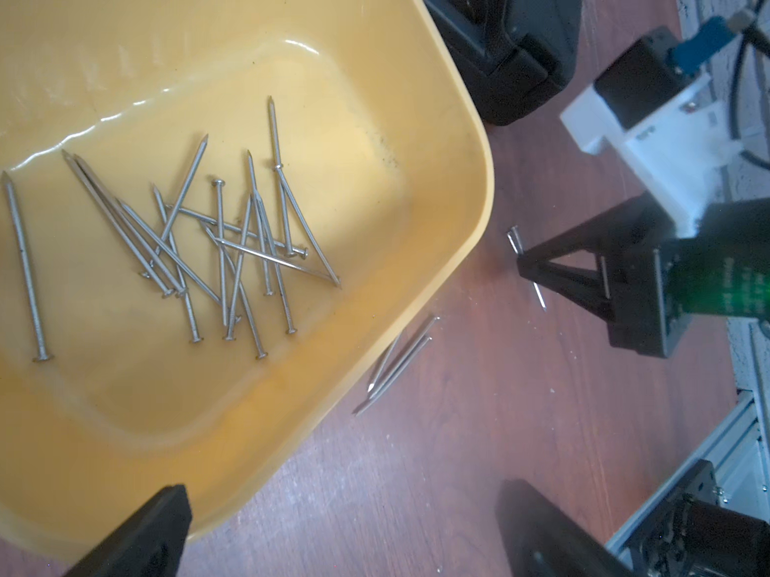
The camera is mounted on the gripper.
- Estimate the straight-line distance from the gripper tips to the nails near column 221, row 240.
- Something like 12.9 centimetres.
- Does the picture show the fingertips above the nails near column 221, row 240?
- No.
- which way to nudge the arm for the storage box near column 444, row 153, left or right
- Right.
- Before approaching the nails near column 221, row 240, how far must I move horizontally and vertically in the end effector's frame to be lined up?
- In the end effector's frame, pointing the fingers straight at the nails near column 221, row 240 calls for a shift of 6.5 centimetres to the left and 3.8 centimetres up.
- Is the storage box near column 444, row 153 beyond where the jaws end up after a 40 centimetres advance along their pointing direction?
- no
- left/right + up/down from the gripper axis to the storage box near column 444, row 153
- It's 5.8 centimetres to the right and 7.4 centimetres up in the gripper's frame.
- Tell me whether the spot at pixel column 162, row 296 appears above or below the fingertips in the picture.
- The spot at pixel column 162, row 296 appears above the fingertips in the picture.
